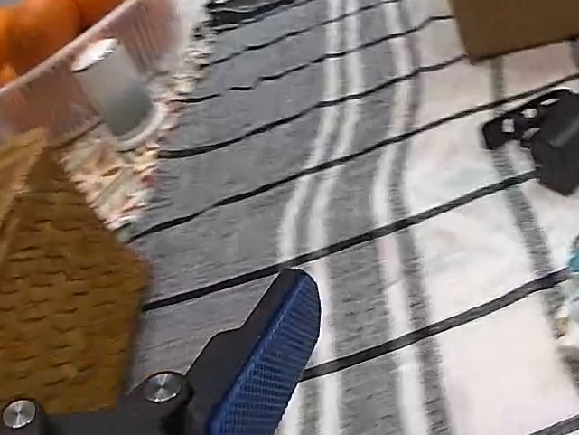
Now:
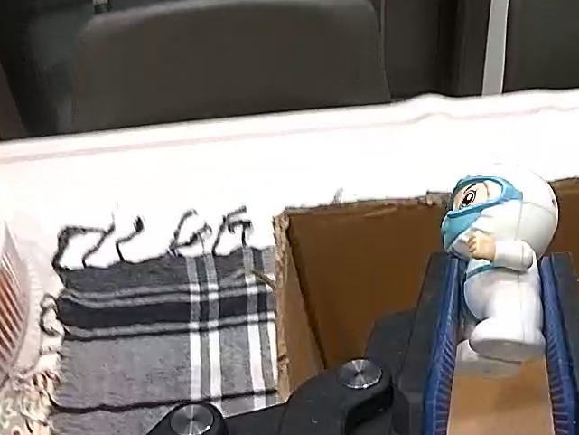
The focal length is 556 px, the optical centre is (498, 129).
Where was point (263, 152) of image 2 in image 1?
out of view
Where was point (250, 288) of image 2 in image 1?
out of view
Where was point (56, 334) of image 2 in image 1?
[205, 35]
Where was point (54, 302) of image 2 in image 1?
[205, 22]
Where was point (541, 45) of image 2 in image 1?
out of view
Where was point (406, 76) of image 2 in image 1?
out of view
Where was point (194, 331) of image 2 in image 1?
out of view
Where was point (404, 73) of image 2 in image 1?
out of view
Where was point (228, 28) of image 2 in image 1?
out of view
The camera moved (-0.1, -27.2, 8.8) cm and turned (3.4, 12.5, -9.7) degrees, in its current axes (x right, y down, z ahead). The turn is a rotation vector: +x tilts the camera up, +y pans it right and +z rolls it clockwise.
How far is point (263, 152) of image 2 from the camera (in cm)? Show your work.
Same point in image 1: out of view, so can't triangulate
Estimated depth ≈ 51.2 cm
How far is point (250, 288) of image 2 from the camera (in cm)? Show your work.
Same point in image 1: out of view, so can't triangulate
Estimated depth ≈ 38.3 cm
